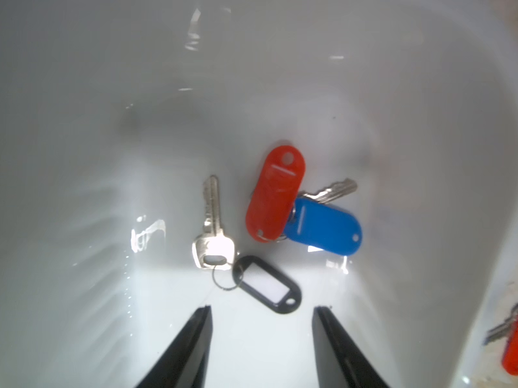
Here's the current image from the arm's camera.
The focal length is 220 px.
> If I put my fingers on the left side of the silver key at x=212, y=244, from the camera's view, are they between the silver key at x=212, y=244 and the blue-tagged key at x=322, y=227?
No
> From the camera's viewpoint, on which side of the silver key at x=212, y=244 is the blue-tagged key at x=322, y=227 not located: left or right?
Left
